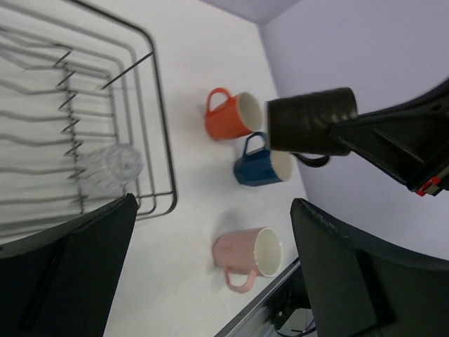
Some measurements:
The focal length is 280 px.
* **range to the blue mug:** 0.553 metres
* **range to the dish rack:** 0.401 metres
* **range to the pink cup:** 0.446 metres
